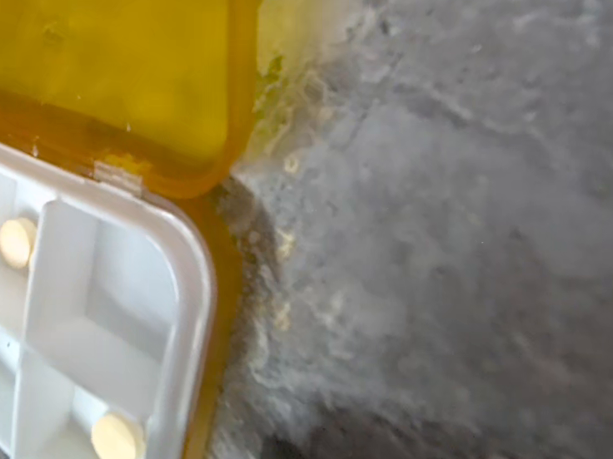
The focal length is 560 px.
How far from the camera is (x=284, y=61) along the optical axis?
0.097m

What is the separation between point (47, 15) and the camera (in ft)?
0.360

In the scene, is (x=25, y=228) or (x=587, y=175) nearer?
(x=587, y=175)

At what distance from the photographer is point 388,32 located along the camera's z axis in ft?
0.300

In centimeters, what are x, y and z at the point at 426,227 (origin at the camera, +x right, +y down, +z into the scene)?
(1.6, -0.1, 9.6)

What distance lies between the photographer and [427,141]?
93 millimetres

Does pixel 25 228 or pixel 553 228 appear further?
pixel 25 228

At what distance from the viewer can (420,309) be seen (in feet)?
0.322

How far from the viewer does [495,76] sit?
88 mm

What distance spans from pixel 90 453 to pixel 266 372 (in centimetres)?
4.4

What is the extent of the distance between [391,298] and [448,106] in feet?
0.093

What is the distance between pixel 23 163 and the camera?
107 millimetres

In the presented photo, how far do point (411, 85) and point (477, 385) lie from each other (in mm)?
41

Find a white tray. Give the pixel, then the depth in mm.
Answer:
(58,307), 110 mm

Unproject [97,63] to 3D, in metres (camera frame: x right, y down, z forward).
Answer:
(-0.042, -0.032, 0.108)

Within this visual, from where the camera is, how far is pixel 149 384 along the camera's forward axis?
0.357ft

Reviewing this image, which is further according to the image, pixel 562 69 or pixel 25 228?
pixel 25 228

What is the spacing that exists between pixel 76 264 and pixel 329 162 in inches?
2.11
